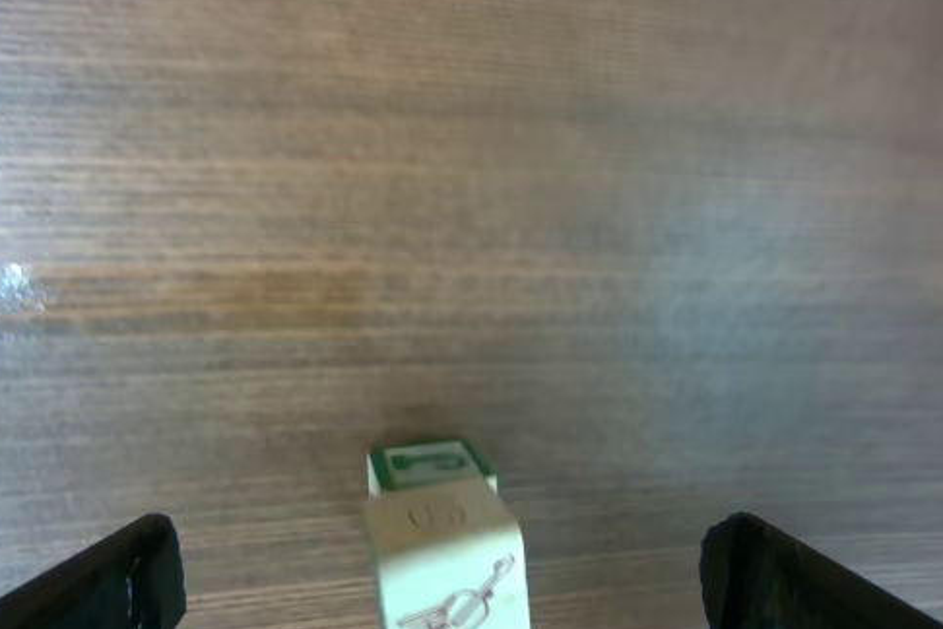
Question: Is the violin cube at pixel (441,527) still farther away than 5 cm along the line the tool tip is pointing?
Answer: no

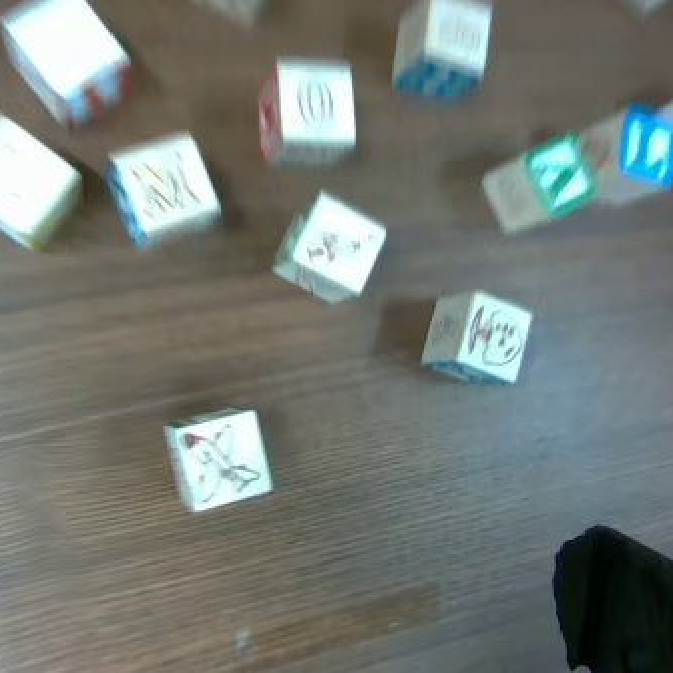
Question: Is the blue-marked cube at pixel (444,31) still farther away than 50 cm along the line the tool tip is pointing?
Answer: no

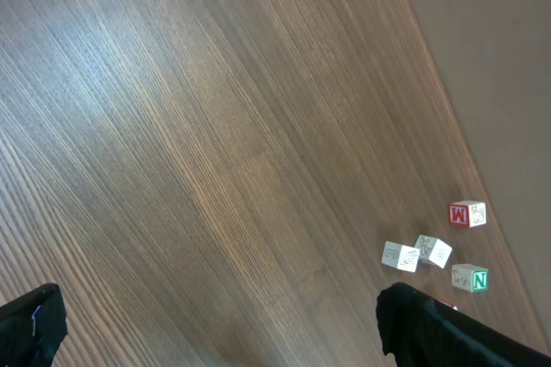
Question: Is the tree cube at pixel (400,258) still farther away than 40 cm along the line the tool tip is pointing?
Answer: no

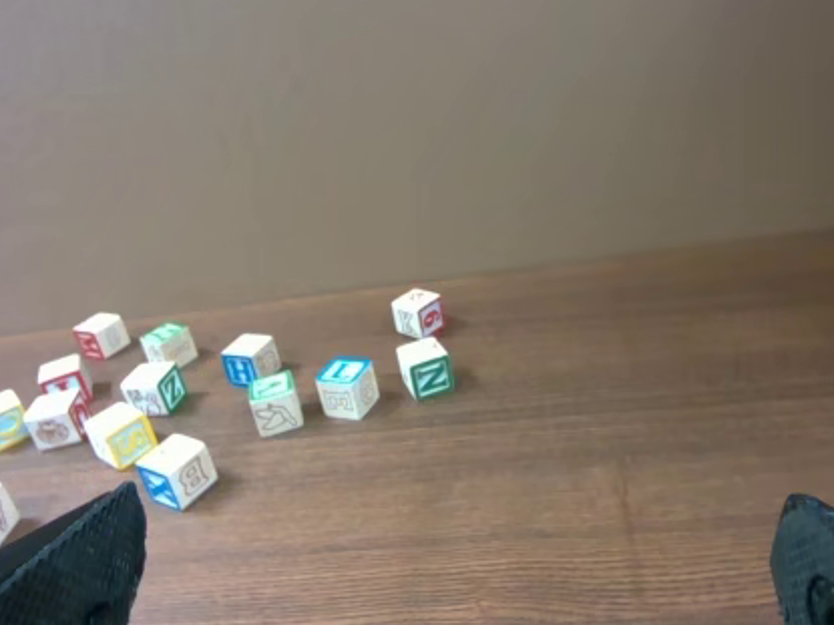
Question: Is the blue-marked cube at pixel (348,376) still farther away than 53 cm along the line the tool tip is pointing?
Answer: no

